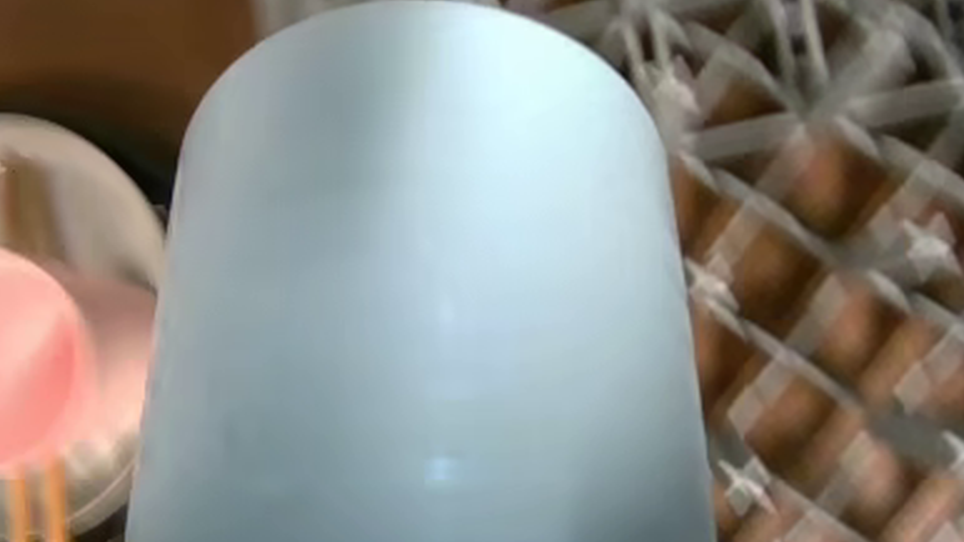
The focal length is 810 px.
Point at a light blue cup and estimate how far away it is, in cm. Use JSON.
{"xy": [420, 368], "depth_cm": 7.1}
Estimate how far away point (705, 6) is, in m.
0.295
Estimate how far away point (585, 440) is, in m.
0.072
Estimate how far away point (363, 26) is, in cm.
8.8
